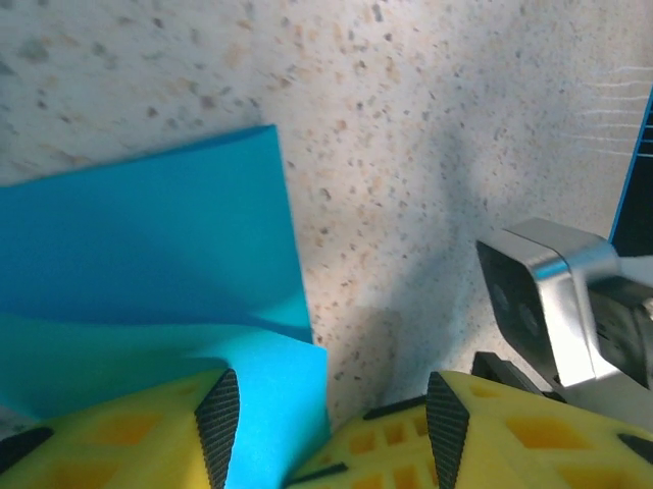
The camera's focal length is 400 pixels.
Operator: How far into the scene is the paper plane seen at 152,266, counting from the camera?
Robot: 7.8 cm.
Operator: Give me the depth of the surface at 310,291.
Robot: 11.7 cm.
Operator: Depth estimate for the surface at 24,276, please.
Robot: 6.4 cm.
Operator: The surface at 196,438 or the surface at 541,28, farther from camera?
Robot: The surface at 541,28.
Operator: Camera distance of the surface at 273,473?
Robot: 12.2 cm.
Operator: Please compute the straight-line distance between the paper plane seen at 152,266 and the surface at 541,28.
Robot: 20.8 cm.
Operator: Between the surface at 24,276 and the surface at 630,174, what's the distance?
Robot: 62.4 cm.
Operator: How far from the camera would you say the surface at 630,174 is?
Robot: 50.1 cm.
